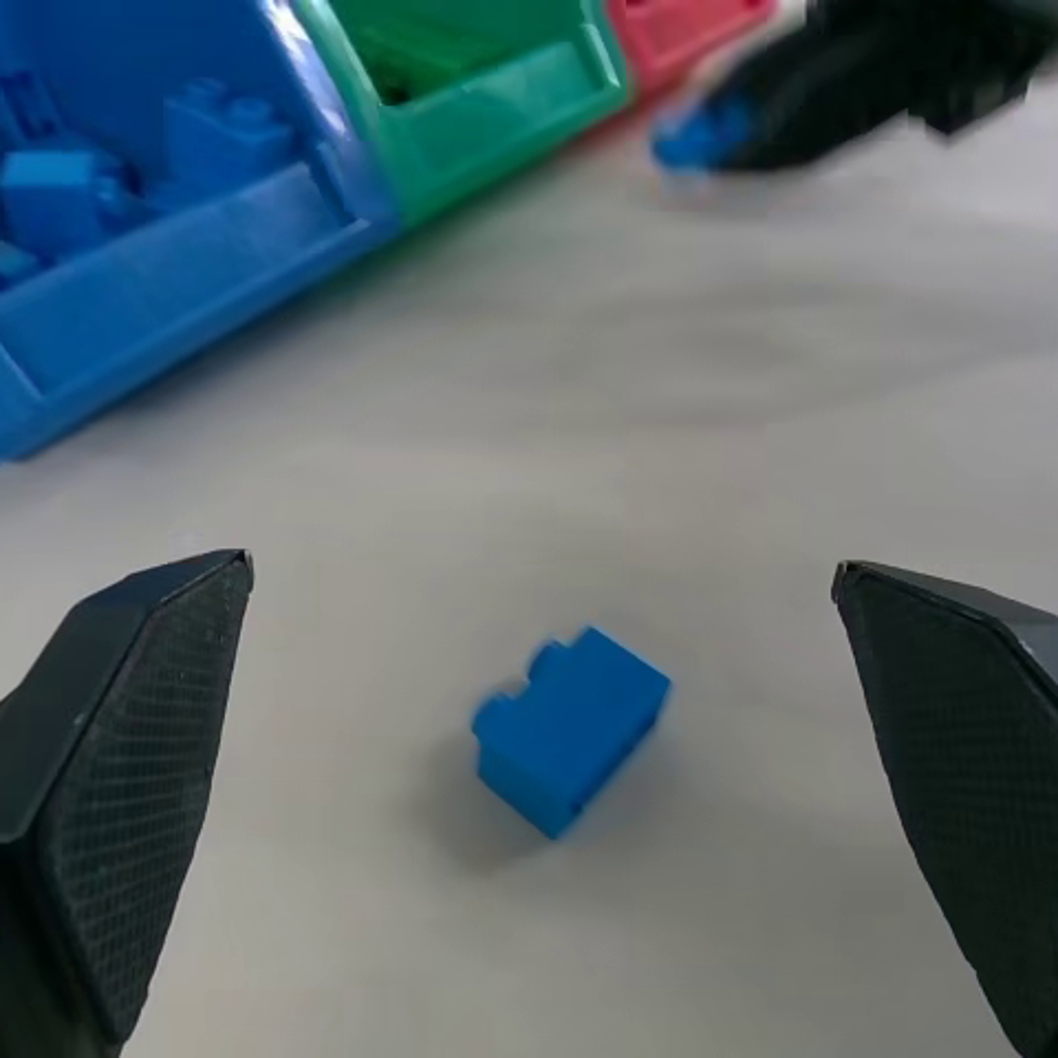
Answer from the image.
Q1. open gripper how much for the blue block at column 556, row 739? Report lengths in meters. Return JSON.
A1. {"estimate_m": 0.020}

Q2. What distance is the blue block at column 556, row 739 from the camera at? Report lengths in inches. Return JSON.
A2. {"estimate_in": 5.8}

